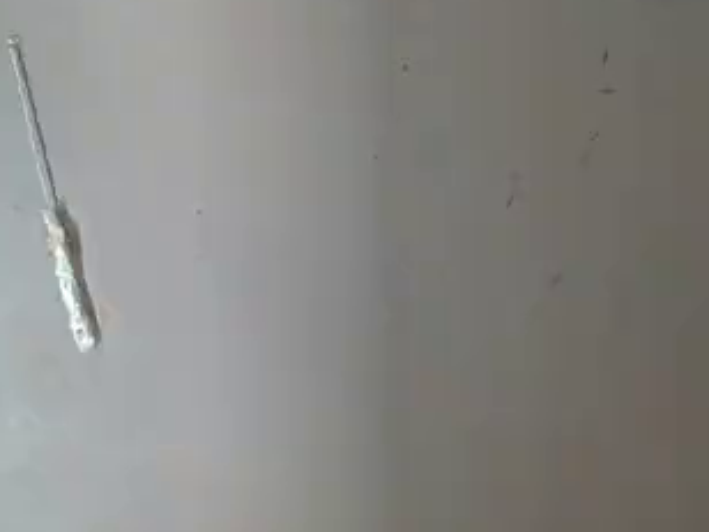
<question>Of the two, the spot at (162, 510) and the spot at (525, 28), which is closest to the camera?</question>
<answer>the spot at (525, 28)</answer>
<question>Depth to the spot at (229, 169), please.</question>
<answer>565 mm</answer>
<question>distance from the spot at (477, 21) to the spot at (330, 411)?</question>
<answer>257 mm</answer>
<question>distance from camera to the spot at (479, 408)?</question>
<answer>556 mm</answer>
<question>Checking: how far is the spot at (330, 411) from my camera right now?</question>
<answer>575 mm</answer>
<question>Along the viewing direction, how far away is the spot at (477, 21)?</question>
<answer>524 mm</answer>
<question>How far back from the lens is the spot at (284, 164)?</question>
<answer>558 mm</answer>
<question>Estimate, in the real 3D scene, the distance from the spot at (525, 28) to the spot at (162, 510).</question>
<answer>386 mm</answer>
